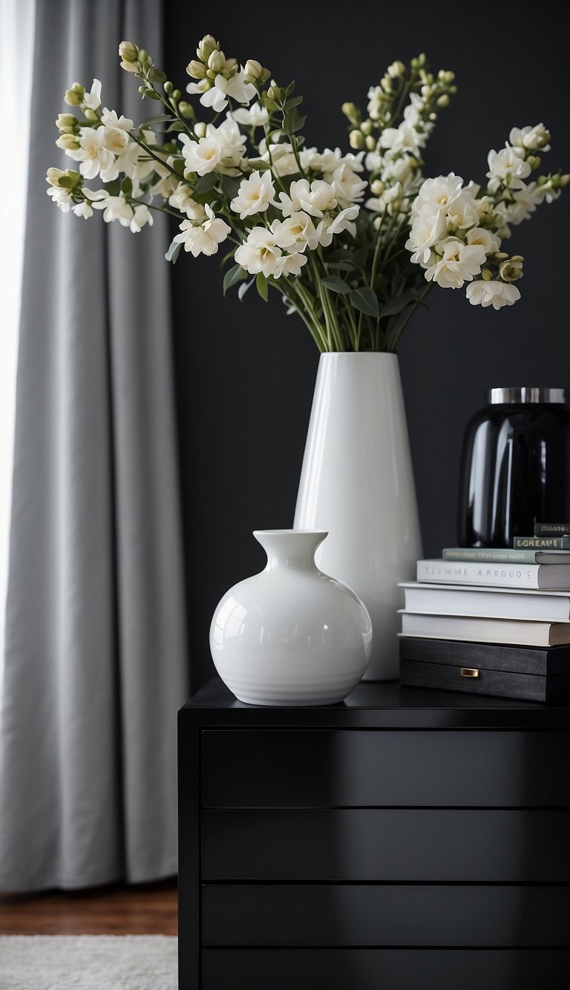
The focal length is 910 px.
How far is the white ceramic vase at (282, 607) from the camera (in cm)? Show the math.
Opposite edges: (291, 529), (291, 707)
Physical size ≈ 23.2 cm
Size in the image = 707 − 529 = 178 px
Distance = focal length × physical size / size in the image = 910 × 23.2 / 178 = 118.6 cm
